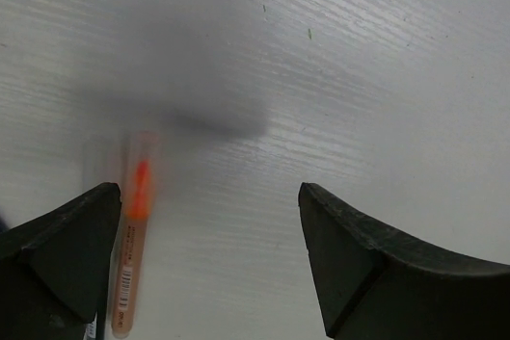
The physical width of the orange pen comes out to 11 millimetres.
The orange pen has a depth from the camera of 163 millimetres.
